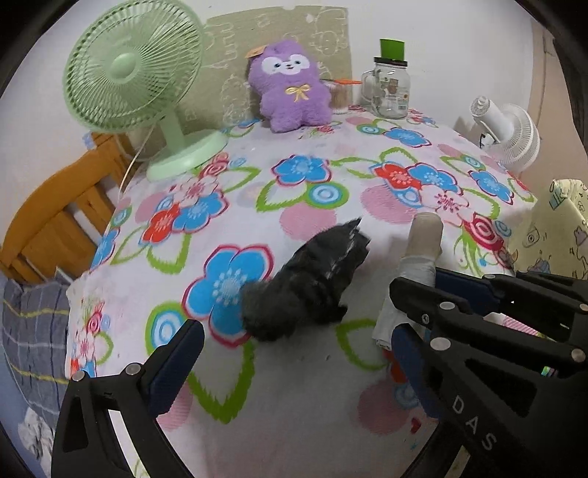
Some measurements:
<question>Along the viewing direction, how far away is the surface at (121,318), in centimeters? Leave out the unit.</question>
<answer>16.5</answer>
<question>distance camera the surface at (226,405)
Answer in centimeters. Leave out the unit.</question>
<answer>11.9</answer>
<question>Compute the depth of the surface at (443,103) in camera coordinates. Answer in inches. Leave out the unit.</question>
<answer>19.5</answer>
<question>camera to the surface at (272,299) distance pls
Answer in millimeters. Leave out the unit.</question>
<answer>118</answer>
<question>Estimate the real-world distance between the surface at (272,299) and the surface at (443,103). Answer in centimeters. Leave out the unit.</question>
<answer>81.2</answer>
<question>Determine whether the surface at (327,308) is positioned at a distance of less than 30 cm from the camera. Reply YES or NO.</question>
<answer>YES</answer>
